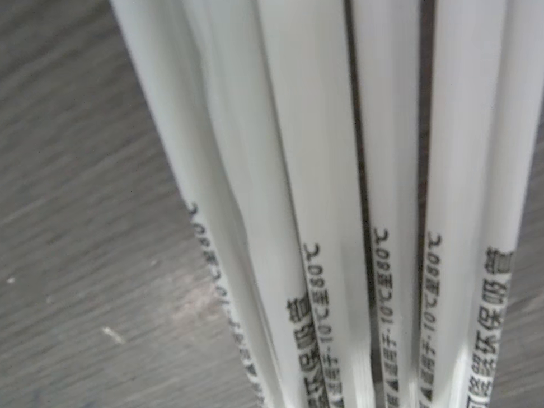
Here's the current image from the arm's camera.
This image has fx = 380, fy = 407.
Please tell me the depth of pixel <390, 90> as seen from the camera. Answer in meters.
Approximately 0.064 meters.

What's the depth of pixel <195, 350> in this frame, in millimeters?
Pixel <195, 350> sits about 103 millimeters away.

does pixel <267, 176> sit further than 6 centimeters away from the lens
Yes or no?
yes

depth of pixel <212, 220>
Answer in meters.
Pixel <212, 220> sits about 0.083 meters away.

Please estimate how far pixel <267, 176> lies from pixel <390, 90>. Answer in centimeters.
About 2.8 centimeters apart.

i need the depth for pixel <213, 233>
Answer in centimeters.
Depth: 8.4 centimeters.

